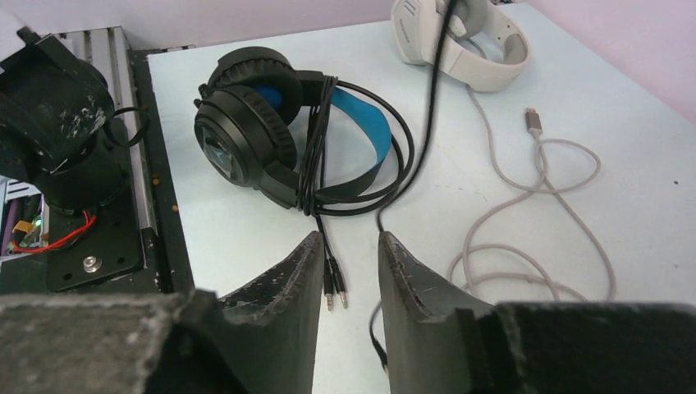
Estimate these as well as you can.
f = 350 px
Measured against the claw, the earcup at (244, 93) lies left.
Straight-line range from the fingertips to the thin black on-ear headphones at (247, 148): 19.0cm.
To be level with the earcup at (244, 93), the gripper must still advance 18.7cm.
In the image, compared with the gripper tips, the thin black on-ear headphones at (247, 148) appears higher.
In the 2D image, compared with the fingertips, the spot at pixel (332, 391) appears lower.
